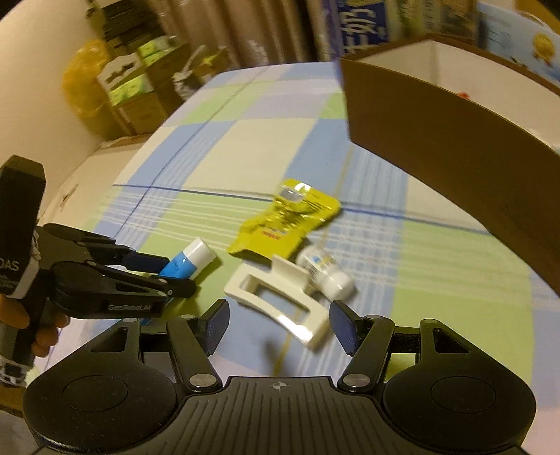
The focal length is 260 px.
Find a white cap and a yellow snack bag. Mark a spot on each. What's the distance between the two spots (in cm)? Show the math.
White cap: pixel (199, 253), depth ≈ 24.2 cm
Yellow snack bag: pixel (298, 209), depth ≈ 26.4 cm
Difference across the image ≈ 10.5 cm
Depth difference = 26.4 − 24.2 = 2.2 cm
Total distance = √(difference across the image² + depth difference²) = √(10.5² + 2.2²) = 10.7 cm
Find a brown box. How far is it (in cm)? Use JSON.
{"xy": [467, 152], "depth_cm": 17.9}
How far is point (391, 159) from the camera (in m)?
0.279
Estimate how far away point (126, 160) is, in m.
1.075
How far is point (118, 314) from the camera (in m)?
0.142
